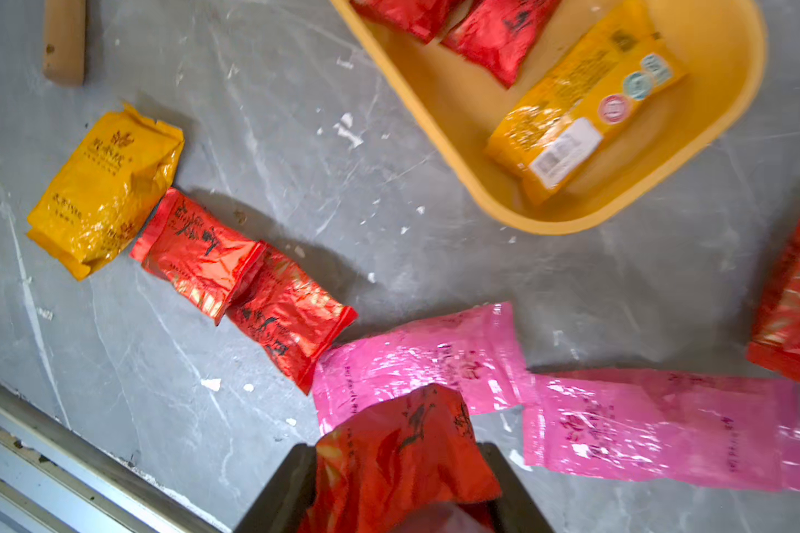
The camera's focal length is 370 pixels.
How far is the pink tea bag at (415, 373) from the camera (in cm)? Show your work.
True span ~ 13.1 cm
Endpoints: (313, 396), (521, 351)
Apparent span = sqrt((521 - 313)**2 + (396 - 351)**2) = 213 px
Distance = focal length * true span / apparent span = 370 * 13.1 / 213 = 22.8 cm
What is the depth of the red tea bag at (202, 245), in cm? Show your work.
True span ~ 5.0 cm
Endpoints: (176, 290), (218, 221)
Apparent span = sqrt((218 - 176)**2 + (290 - 221)**2) = 81 px
Distance = focal length * true span / apparent span = 370 * 5.0 / 81 = 22.8 cm
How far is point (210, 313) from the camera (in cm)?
23.7
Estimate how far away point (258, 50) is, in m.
0.28
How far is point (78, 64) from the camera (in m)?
0.28
